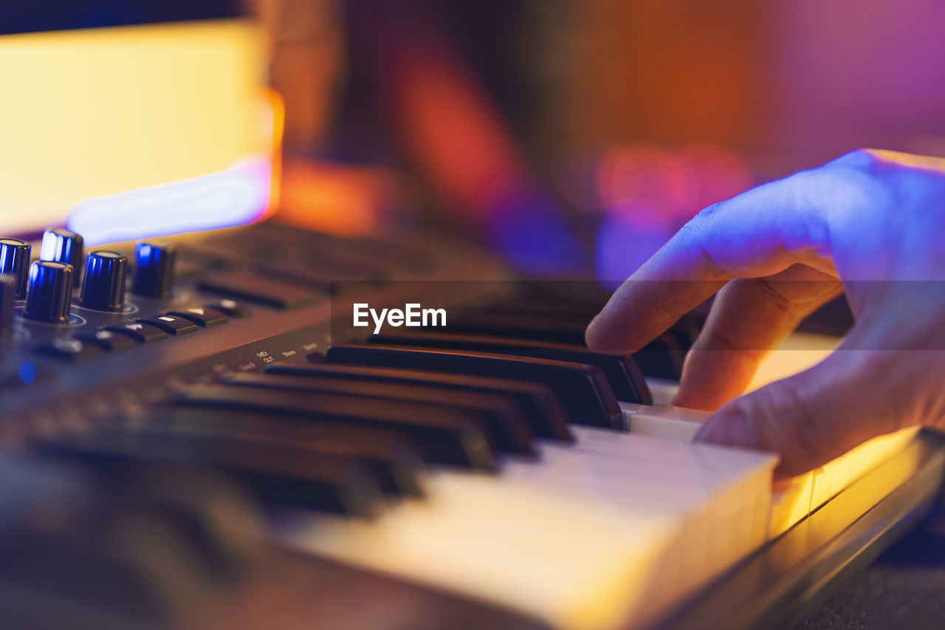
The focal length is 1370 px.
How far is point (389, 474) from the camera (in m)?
0.304
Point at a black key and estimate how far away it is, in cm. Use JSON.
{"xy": [239, 464], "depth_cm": 30.4}
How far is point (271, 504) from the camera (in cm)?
30.2
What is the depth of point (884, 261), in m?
0.345
